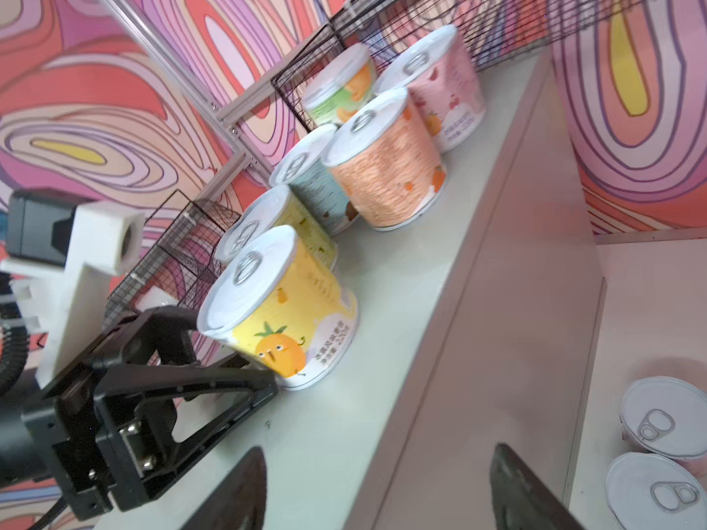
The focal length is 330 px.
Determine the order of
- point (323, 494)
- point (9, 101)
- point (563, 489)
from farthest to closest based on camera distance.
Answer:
1. point (9, 101)
2. point (563, 489)
3. point (323, 494)

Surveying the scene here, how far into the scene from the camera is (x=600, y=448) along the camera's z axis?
1.184 feet

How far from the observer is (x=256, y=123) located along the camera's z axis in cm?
79.7

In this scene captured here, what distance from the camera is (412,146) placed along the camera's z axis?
21.9 cm

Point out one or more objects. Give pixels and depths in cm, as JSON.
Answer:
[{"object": "pink can", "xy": [441, 84], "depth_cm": 24.1}, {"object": "blue can", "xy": [314, 176], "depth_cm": 27.1}, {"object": "orange can", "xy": [385, 160], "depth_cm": 21.6}, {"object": "melon can", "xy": [338, 84], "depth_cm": 28.3}]

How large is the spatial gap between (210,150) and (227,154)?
0.133 feet

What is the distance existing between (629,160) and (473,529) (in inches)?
19.67

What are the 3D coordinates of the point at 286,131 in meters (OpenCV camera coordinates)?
(-0.150, -0.283, 0.770)

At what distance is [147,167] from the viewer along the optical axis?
0.731m

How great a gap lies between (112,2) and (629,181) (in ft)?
3.189

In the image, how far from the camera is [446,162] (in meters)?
0.262

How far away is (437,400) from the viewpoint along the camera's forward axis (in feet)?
0.572

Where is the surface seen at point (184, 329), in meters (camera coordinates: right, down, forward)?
(-0.118, 0.043, 0.238)

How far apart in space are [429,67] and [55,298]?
25.8cm

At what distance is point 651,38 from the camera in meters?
0.357

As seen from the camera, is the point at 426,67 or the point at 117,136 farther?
the point at 117,136

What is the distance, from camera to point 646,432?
0.302 m

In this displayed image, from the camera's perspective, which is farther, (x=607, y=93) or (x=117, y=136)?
(x=117, y=136)
